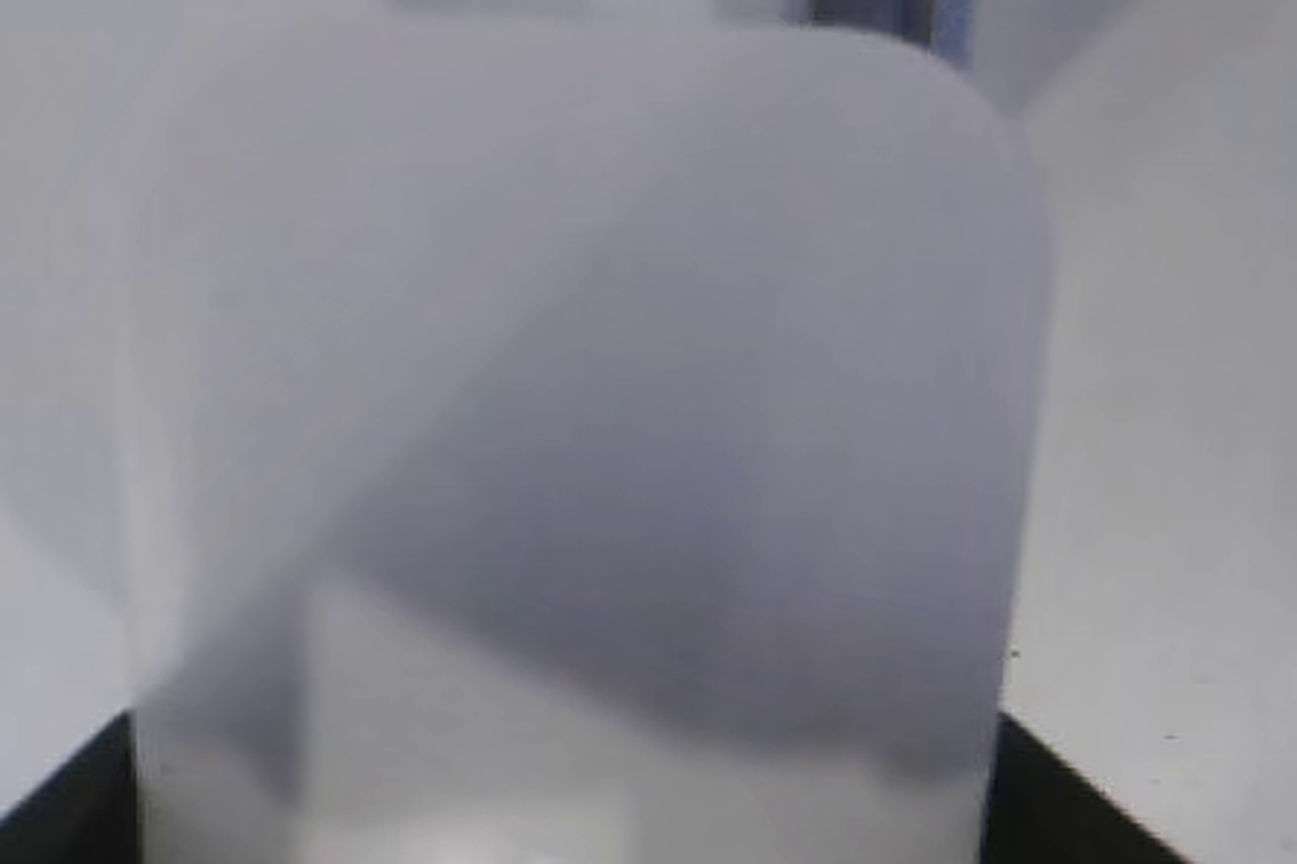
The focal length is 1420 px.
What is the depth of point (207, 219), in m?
0.095
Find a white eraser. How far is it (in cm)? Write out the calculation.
Location: (571, 577)
Edges: (167, 628), (1008, 634)
Size in pixels = √((1008 - 167)² + (634 - 628)²) = 841 px
Real size ≈ 6.0 cm
Depth = focal length · real size / size in pixels = 1420 · 6.0 / 841 = 10.1 cm
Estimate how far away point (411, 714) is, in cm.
10.2
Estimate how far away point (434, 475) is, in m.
0.098
